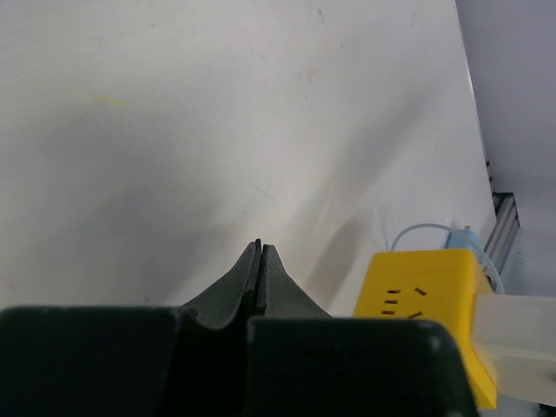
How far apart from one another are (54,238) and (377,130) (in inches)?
10.11

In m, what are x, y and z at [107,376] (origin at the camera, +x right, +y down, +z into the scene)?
(-0.015, 0.015, 0.030)

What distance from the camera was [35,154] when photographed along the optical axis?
135 millimetres

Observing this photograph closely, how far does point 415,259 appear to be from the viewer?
0.620 feet

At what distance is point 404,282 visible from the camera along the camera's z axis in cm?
18.3

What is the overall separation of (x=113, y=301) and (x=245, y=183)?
0.313 feet

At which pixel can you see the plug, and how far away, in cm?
(521, 347), 13.9 cm

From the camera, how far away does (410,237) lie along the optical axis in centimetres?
34.6

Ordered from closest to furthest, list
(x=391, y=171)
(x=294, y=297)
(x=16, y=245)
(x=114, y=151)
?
(x=294, y=297) → (x=16, y=245) → (x=114, y=151) → (x=391, y=171)

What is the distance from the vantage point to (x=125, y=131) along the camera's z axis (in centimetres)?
15.9

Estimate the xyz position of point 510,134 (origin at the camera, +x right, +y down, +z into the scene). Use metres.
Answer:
(0.367, -0.120, 0.529)

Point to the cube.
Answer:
[426,296]

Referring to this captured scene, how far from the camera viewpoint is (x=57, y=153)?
0.141 meters

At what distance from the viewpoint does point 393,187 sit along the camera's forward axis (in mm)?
322

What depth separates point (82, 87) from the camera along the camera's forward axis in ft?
0.480

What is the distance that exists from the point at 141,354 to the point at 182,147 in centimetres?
15.8

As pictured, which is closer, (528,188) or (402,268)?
(402,268)

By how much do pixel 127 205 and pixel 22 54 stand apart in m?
0.071

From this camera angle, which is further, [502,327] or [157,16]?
[157,16]
